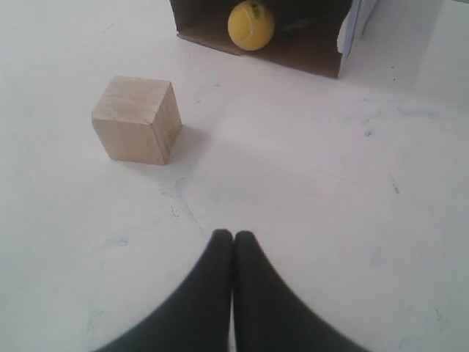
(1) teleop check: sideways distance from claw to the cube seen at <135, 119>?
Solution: 3.4 inches left
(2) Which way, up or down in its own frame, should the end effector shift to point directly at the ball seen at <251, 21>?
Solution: up
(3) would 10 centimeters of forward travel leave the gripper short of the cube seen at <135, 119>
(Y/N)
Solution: Y
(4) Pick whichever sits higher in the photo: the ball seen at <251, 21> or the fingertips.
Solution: the ball seen at <251, 21>
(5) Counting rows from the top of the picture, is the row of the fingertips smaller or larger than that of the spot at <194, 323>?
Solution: smaller
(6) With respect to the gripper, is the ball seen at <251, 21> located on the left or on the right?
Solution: right
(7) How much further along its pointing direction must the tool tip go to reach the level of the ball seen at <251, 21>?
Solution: 15.1 inches
